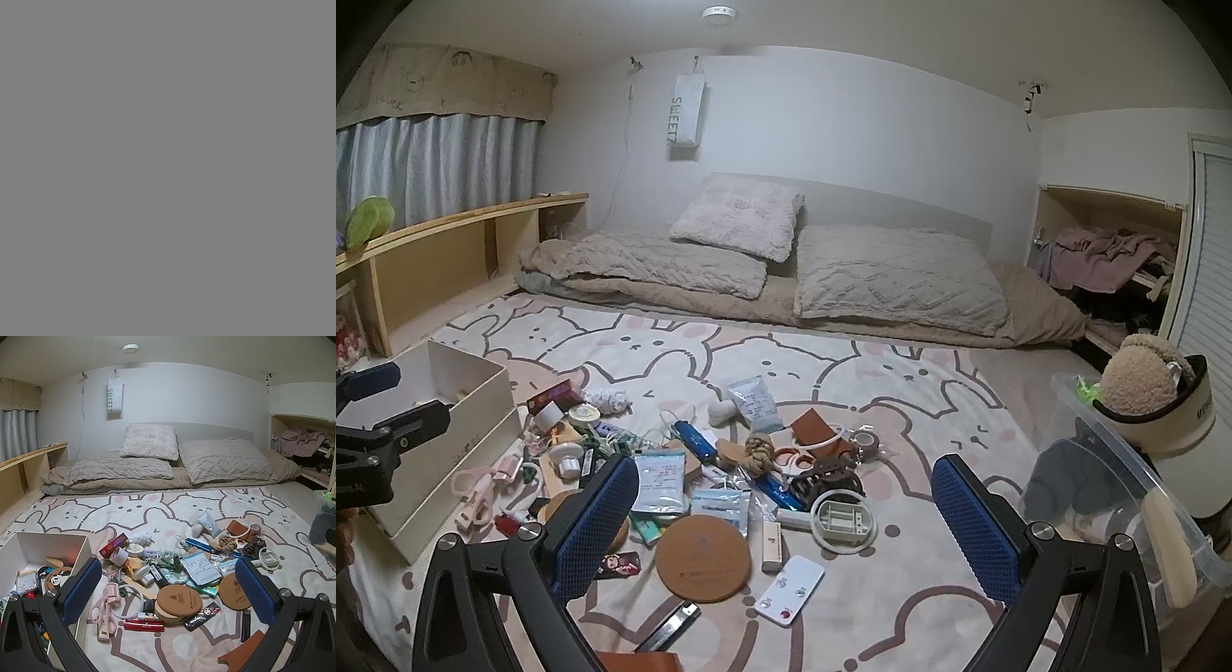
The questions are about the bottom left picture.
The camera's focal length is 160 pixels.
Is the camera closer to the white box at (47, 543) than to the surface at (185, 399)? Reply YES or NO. YES
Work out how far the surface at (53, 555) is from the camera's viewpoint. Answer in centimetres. It's about 34.8 cm away.
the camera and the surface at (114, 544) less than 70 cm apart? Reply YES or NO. YES
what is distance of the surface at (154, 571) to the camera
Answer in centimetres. The surface at (154, 571) sits about 37.3 cm away.
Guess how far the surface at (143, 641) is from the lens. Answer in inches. It's about 8.4 in away.
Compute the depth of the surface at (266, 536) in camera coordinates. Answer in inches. Roughly 19.8 in from the viewpoint.
